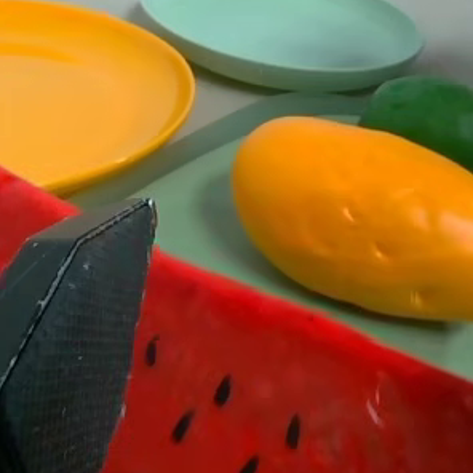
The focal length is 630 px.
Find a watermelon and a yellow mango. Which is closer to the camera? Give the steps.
Watermelon: pixel (275, 425), depth ≈ 11.3 cm
Yellow mango: pixel (365, 216), depth ≈ 20.8 cm
Compare the depths: 11.3 < 20.8
Closer to the camera: watermelon
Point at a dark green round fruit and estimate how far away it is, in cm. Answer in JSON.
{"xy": [432, 112], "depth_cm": 27.5}
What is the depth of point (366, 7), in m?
0.497
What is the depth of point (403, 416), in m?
0.105
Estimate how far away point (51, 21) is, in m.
0.371
